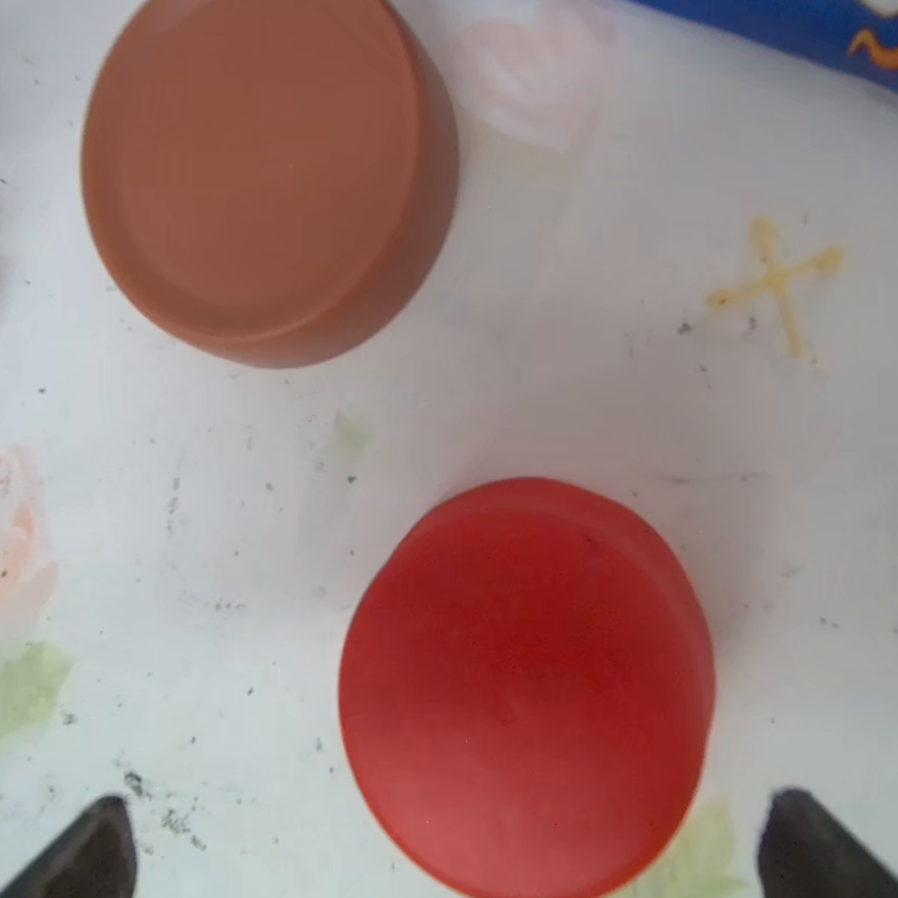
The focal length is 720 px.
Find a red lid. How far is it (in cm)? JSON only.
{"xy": [526, 672], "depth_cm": 12.3}
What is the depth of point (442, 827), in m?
0.13
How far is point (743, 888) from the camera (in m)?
0.14
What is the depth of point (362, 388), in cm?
16.3
